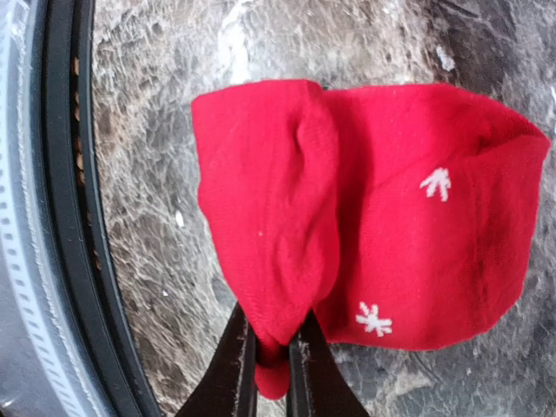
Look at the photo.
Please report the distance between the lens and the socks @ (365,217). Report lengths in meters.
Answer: Maybe 0.073 m.
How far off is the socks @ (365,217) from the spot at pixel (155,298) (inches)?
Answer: ~3.7 in
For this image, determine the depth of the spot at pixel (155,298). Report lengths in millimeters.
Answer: About 118 mm.
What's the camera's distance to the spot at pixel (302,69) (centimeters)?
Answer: It's roughly 8.5 cm from the lens.
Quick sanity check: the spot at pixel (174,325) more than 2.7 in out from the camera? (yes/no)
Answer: Yes.
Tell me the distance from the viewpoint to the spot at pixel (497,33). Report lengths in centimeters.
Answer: Roughly 6.4 cm.
